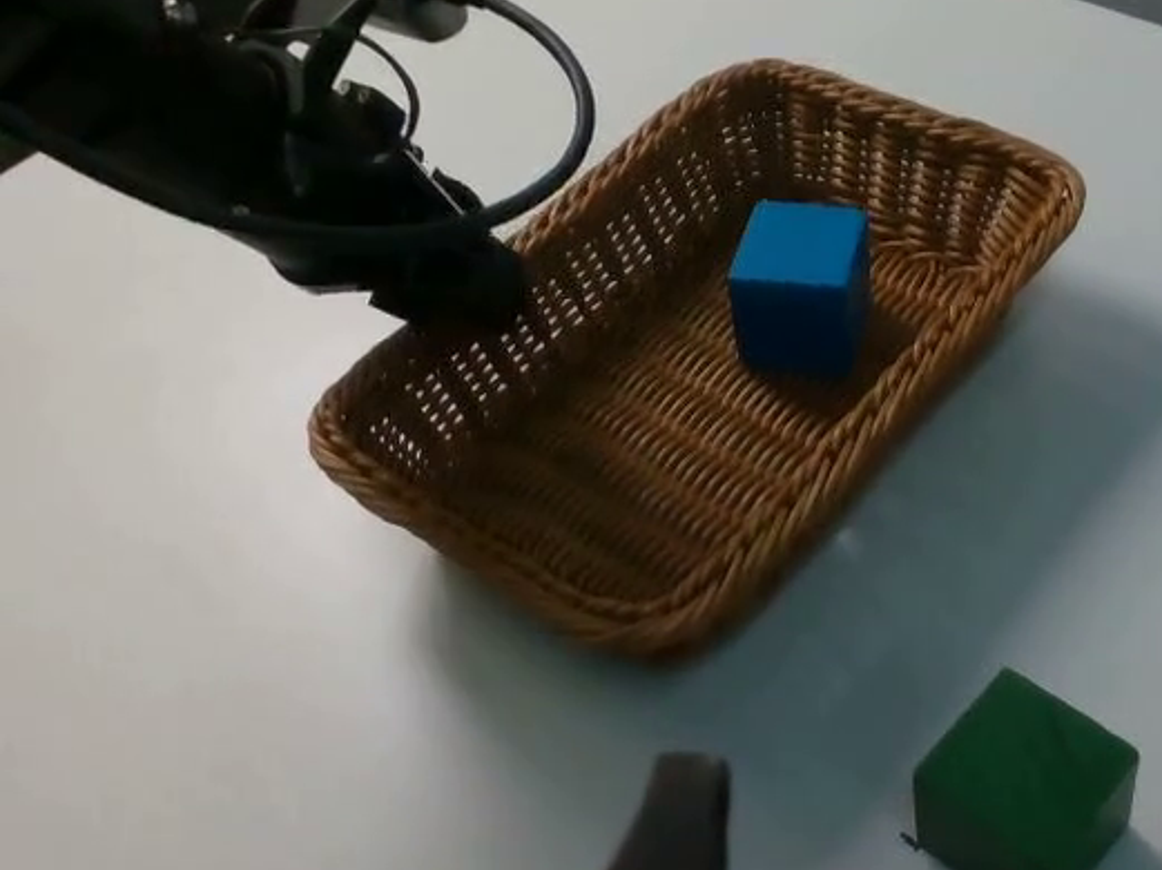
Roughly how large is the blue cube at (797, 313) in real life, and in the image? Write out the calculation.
Physical size: about 7.2 cm
Edge pixels: (794, 374), (805, 203)
Apparent size = sqrt((805 - 794)^2 + (374 - 203)^2) = 171 px
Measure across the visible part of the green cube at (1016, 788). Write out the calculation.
Physical size: about 6.2 cm
Edge pixels: (946, 737), (1104, 853)
Apparent size = sqrt((1104 - 946)^2 + (853 - 737)^2) = 196 px
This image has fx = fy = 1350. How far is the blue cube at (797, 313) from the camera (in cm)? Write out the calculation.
Depth = focal length * physical size / apparent size = 1350 * 7.2 / 171 = 56.8 cm
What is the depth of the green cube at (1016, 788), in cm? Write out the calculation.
Depth = focal length * physical size / apparent size = 1350 * 6.2 / 196 = 42.7 cm
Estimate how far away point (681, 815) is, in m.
0.101
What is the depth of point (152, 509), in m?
0.597
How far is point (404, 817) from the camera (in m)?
0.482
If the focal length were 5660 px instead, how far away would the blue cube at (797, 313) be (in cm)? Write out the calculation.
Depth = focal length * physical size / apparent size = 5660 * 7.2 / 171 = 238.3 cm
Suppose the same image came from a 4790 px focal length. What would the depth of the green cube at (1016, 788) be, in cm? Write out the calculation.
Depth = focal length * physical size / apparent size = 4790 * 6.2 / 196 = 151.5 cm
